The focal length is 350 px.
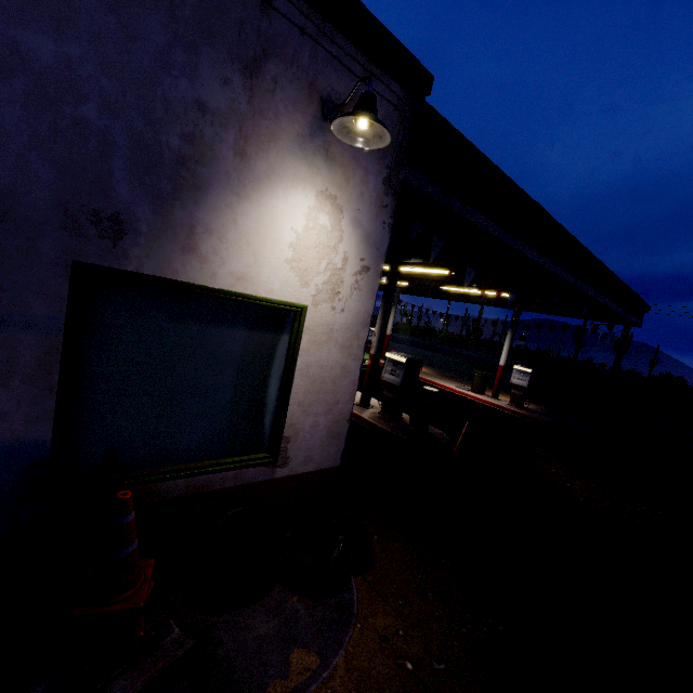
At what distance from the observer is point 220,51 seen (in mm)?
2365

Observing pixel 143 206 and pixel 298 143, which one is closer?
pixel 143 206

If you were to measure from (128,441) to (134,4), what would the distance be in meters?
2.80

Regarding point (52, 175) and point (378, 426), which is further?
point (378, 426)

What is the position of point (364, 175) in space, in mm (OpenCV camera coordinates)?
(173, -1649, 3350)

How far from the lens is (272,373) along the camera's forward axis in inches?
128

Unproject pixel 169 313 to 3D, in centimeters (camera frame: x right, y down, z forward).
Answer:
(-132, -25, 257)

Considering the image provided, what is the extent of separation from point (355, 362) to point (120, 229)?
242 cm

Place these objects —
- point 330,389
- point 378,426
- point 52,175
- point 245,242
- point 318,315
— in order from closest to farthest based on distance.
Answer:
point 52,175
point 245,242
point 318,315
point 330,389
point 378,426

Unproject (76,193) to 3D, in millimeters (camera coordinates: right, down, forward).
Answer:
(-1605, -910, 2059)

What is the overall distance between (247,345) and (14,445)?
1.60m

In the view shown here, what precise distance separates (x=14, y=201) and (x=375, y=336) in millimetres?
7211

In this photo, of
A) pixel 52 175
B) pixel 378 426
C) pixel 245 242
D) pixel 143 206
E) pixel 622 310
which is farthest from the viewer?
pixel 622 310

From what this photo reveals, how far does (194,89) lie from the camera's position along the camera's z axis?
232 centimetres

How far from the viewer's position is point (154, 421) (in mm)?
2674

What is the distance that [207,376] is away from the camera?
113 inches

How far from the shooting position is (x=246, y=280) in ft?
9.30

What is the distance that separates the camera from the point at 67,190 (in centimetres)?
203

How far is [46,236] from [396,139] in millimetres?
3060

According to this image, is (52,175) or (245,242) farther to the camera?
(245,242)

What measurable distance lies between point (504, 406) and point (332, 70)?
12457 mm

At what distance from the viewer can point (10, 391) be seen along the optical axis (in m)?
2.07

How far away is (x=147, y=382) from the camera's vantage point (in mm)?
2584
